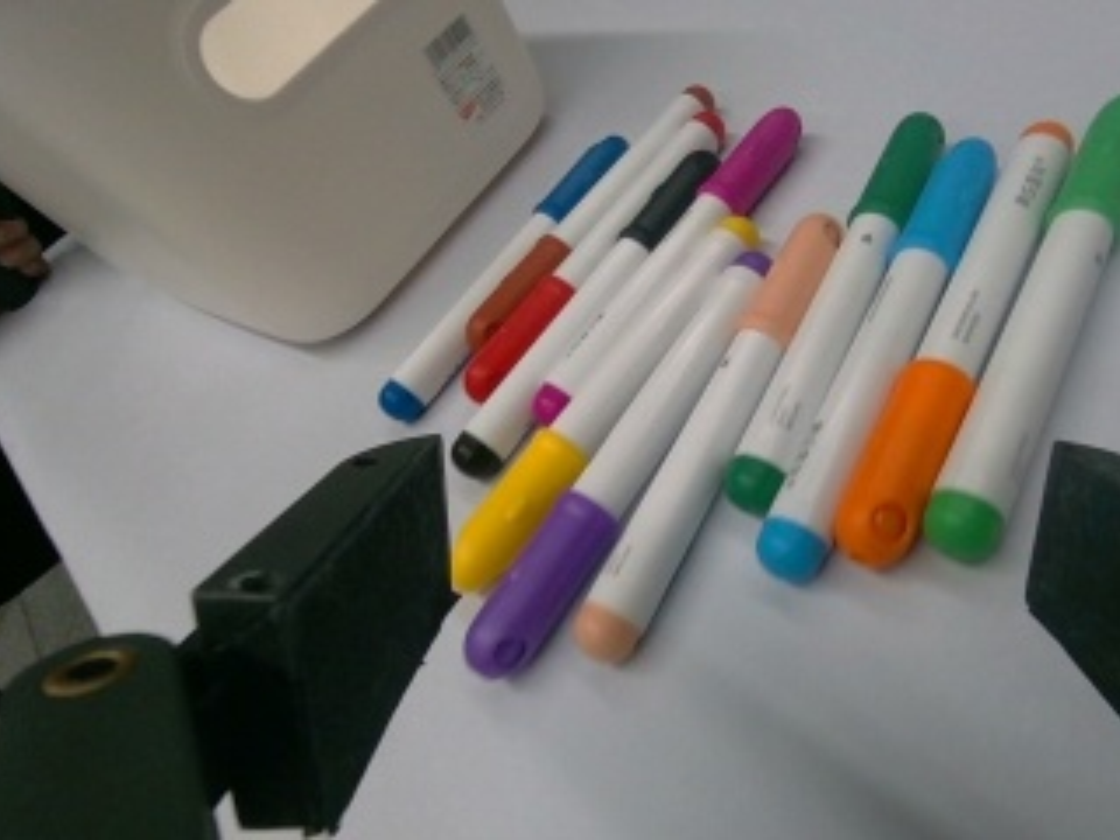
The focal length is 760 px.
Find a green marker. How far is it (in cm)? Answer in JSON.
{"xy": [988, 463], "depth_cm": 15.4}
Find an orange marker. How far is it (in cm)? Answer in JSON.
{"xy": [880, 516], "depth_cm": 15.6}
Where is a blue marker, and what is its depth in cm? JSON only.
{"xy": [421, 379], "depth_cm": 25.6}
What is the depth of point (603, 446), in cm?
20.1
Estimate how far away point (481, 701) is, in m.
0.183
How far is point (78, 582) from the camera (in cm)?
28.2
